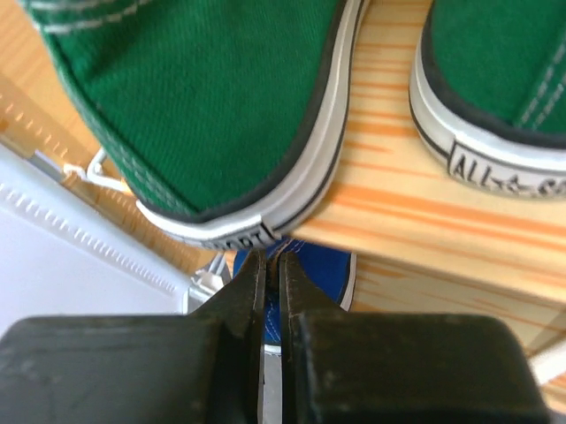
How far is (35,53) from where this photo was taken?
116mm

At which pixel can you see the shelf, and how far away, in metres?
(398, 203), 0.100 metres

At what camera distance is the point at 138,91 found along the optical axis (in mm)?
62

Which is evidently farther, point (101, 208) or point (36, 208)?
point (101, 208)

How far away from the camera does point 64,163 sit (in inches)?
5.34

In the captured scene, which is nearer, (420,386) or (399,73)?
(420,386)

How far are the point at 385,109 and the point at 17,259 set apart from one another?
0.474 ft

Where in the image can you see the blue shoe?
(309, 266)

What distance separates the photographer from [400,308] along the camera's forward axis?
0.699 feet

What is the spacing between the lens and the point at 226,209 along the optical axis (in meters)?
0.082

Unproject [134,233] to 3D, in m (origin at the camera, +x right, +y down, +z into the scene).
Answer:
(-0.073, 0.009, 0.177)

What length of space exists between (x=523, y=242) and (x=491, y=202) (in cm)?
1.3

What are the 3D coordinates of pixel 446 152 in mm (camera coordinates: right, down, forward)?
(45, -17, 92)

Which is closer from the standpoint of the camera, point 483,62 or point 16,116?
point 483,62

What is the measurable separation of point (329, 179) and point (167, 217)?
0.045 m

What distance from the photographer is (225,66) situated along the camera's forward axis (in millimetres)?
72

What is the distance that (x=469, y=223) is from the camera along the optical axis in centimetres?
9.2

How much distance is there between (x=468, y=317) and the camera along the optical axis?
0.034 metres
